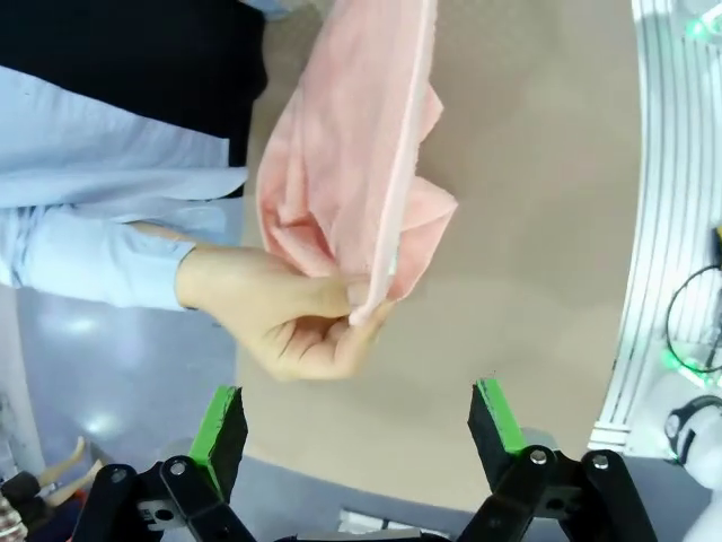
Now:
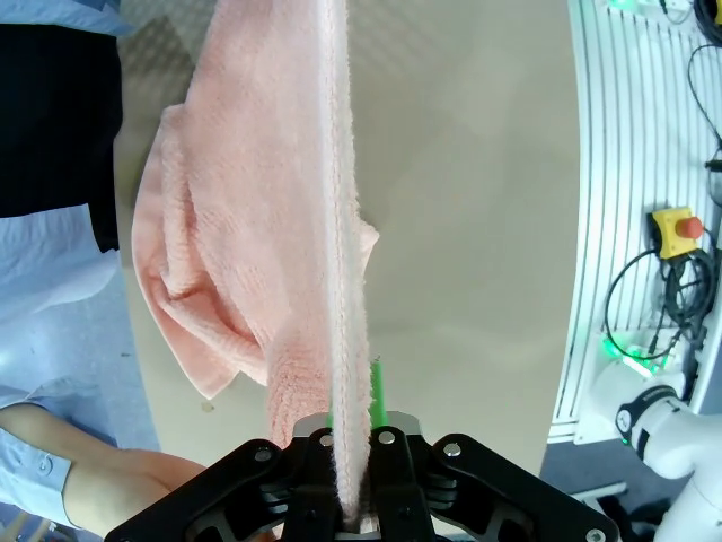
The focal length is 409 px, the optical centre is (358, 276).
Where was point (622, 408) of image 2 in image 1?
[672, 413]
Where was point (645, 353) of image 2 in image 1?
[702, 367]
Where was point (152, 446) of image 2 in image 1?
hidden
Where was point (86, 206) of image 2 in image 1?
[227, 140]
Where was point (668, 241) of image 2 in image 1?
out of view
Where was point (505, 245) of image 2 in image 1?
[571, 220]
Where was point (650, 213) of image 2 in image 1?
[715, 228]
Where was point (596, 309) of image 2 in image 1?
[658, 317]
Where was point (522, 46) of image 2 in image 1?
[594, 55]
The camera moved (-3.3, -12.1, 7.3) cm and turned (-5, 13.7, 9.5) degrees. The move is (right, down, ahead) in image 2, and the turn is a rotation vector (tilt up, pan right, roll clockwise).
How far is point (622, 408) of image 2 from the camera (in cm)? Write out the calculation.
Same point in image 1: (672, 413)
Lens distortion: too large to triangulate
Depth ≈ 56.6 cm
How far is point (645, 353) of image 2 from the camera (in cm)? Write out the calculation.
Same point in image 1: (702, 367)
Lens distortion: too large to triangulate
Depth ≈ 61.5 cm
